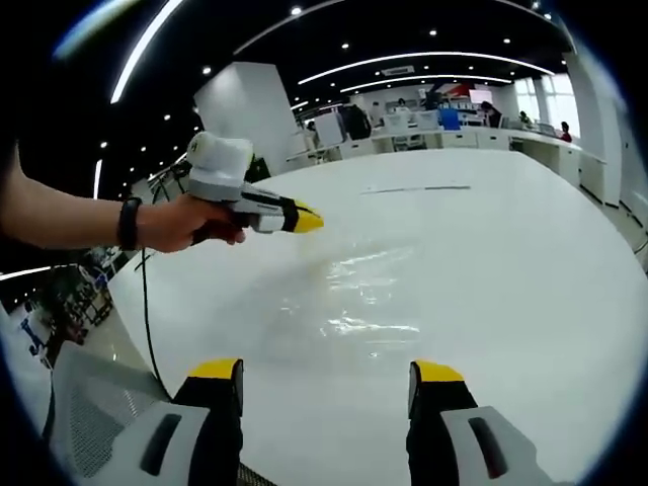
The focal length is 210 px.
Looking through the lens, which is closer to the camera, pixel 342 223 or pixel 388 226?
pixel 388 226

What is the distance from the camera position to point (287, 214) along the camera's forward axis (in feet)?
0.867

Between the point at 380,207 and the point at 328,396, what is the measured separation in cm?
38.4

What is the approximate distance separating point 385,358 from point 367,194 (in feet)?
1.434

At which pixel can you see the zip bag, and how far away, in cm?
(370, 293), 24.8 cm

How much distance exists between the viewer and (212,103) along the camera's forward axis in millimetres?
2005

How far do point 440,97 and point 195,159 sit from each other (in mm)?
6107

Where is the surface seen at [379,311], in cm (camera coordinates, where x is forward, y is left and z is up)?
(22.1, -5.8, -5.7)

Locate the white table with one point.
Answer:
(527, 234)

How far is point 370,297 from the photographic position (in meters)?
0.242

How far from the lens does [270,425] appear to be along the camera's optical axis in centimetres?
14.0

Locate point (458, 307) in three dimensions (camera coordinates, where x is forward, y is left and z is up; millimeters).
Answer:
(188, -139, -51)

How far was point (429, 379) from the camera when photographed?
79mm

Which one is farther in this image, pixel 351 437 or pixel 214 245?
pixel 214 245

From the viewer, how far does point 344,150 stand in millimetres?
2172

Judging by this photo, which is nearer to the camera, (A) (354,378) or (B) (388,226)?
(A) (354,378)

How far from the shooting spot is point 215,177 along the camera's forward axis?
0.639 feet

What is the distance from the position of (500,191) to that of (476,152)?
0.525m

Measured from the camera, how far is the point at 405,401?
0.133 meters
